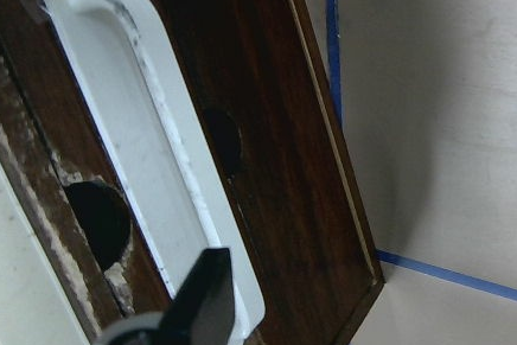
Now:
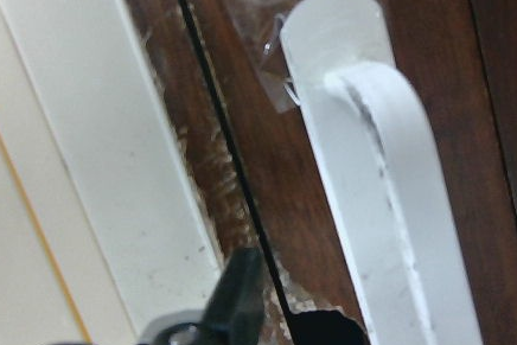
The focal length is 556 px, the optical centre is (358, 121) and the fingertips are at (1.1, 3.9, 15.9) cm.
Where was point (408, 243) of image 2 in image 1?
[159, 87]
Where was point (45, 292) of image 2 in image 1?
out of view
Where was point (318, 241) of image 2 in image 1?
[77, 124]
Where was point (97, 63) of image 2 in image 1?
out of view
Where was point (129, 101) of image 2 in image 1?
out of view
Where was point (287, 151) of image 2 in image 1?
[44, 55]
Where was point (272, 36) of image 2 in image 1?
out of view
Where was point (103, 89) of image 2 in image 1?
out of view
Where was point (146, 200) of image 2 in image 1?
out of view
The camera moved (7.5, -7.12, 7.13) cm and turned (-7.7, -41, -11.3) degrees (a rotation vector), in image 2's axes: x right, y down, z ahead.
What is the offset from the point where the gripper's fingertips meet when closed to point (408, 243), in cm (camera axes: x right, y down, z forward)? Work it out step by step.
Match in image 1: (159, 87)
Lens distortion: small
Corrected for the turn = (159, 87) rotated by (7.7, 41, 11.3) degrees = (593, 9)
Shift in y = 9 - 243 = -234 px
Pixels from centre = 9 - 121 = -112 px
Depth = (focal length * move down - pixels from centre * move ahead) / shift = (556 * (-7.12) - (-112) * 7.13) / (-234) = (-3958.72 - (-798.56)) / (-234) = -3160.16 / (-234) = 13.5 cm
Right of the camera = (x - centre x) * depth / focal length = (408 - 358) * 13.5 / 556 = 1.2 cm
Down from the camera = (y - centre y) * depth / focal length = (243 - 121) * 13.5 / 556 = 3.0 cm
Offset = (right, down, depth) - fingertips = (1.2, 3.0, 13.5) - (1.1, 3.9, 15.9) = (0.1, -0.9, -2.4) cm
Between the fingers? maybe
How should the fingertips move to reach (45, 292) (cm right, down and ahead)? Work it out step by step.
Match in image 1: out of view, so can't triangulate
Estimated depth: about 14.9 cm
Right of the camera = (x - centre x) * depth / focal length = (45 - 358) * 14.9 / 556 = -8.4 cm
Down from the camera = (y - centre y) * depth / focal length = (292 - 121) * 14.9 / 556 = 4.6 cm
Offset = (right, down, depth) - fingertips = (-8.4, 4.6, 14.9) - (1.1, 3.9, 15.9) = (-9.5, 0.7, -1.0) cm
Between the fingers? no
